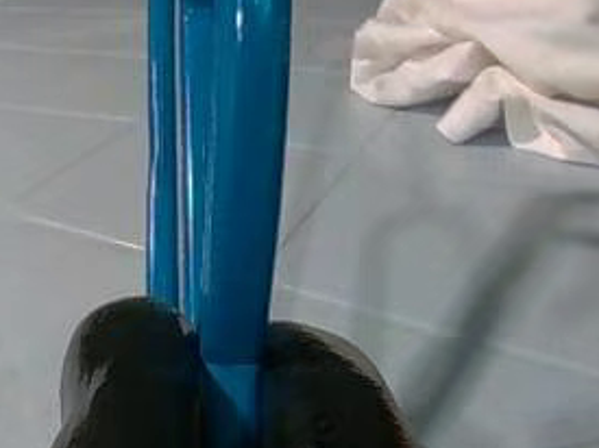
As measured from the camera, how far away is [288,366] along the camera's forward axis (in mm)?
77

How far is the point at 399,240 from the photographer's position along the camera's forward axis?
301mm

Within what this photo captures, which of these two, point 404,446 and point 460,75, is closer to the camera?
point 404,446

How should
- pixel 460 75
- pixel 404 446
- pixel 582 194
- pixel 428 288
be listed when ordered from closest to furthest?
1. pixel 404 446
2. pixel 428 288
3. pixel 582 194
4. pixel 460 75

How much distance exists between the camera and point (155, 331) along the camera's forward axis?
79 mm

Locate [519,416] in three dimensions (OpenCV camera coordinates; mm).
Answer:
(51, 45, 215)

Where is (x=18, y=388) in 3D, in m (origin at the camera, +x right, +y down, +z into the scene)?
(-0.071, 0.042, 0.216)

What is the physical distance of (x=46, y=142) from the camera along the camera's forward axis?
1.286 feet

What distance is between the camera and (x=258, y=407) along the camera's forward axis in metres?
0.076

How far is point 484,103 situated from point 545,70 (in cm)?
2.7

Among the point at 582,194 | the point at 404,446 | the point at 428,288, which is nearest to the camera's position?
the point at 404,446

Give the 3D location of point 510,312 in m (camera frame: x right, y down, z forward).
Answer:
(0.058, 0.025, 0.259)

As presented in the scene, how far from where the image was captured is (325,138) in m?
0.400

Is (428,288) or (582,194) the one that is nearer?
(428,288)

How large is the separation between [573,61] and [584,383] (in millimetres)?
171

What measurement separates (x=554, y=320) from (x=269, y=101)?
0.196 m

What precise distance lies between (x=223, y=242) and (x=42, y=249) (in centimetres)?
22.8

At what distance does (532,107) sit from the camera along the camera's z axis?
14.67 inches

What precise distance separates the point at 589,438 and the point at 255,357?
0.494 ft

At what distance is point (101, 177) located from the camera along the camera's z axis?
13.70 inches

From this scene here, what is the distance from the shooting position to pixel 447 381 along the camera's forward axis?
0.748ft

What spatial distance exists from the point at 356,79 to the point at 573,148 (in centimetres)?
12.8
